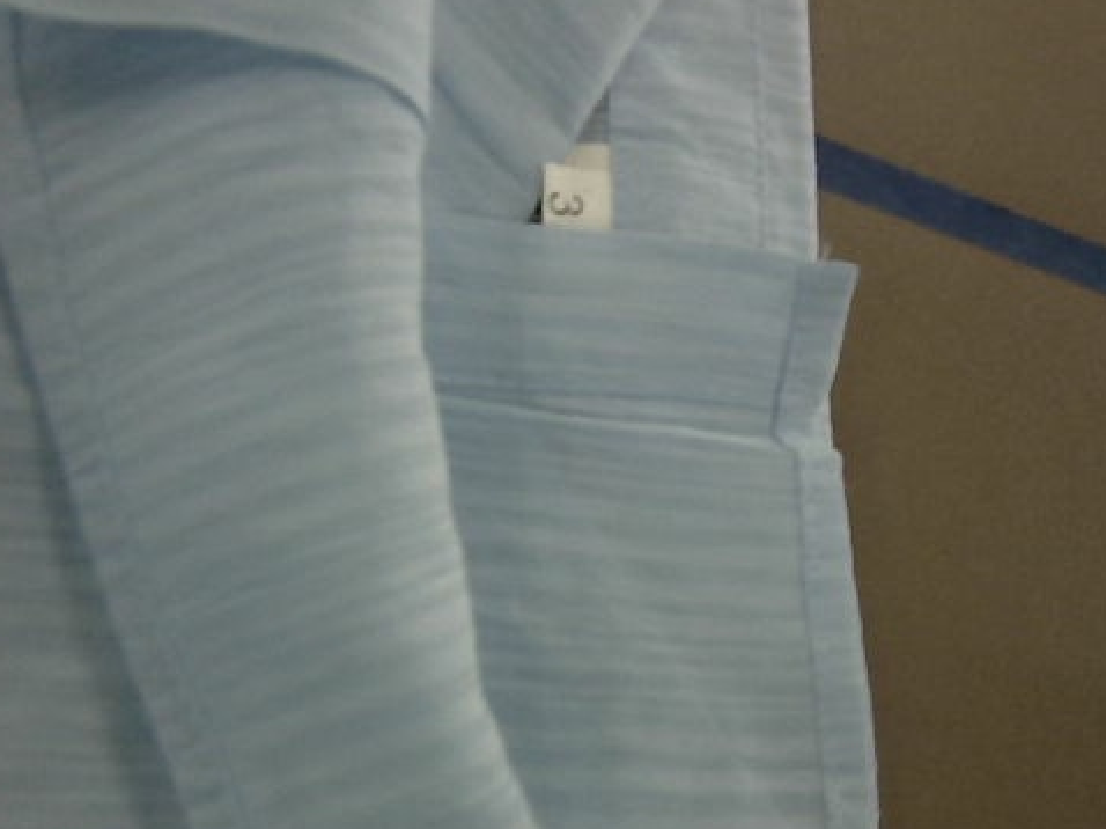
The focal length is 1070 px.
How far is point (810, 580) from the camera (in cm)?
17.8
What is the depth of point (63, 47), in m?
0.143
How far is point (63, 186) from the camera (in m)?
0.142
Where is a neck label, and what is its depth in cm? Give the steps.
Location: (577, 188)
Edges: (574, 149), (574, 228)
Span in pixels = 228 - 149 = 79 px
Real span ~ 1.3 cm
Distance = focal length * real span / span in pixels = 1070 * 1.3 / 79 = 17.6 cm
